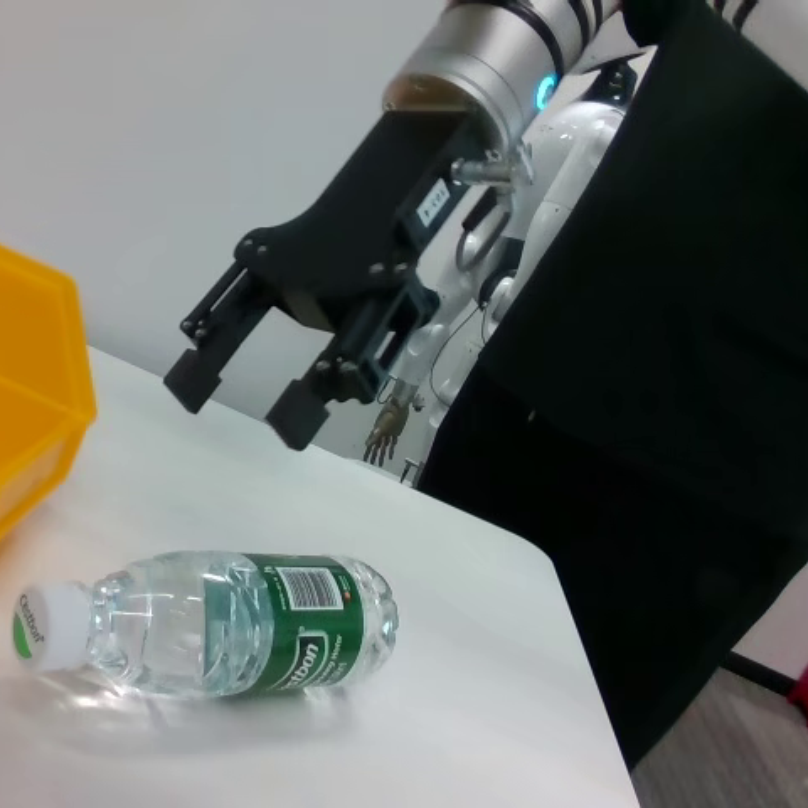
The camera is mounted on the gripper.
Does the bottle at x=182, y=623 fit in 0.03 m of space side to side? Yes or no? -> No.
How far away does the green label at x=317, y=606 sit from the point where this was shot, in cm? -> It's 43.5 cm away.
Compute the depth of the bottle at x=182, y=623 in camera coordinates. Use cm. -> Somewhere near 40.0 cm.
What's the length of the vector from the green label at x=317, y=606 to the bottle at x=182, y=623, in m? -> I'd say 0.065 m.
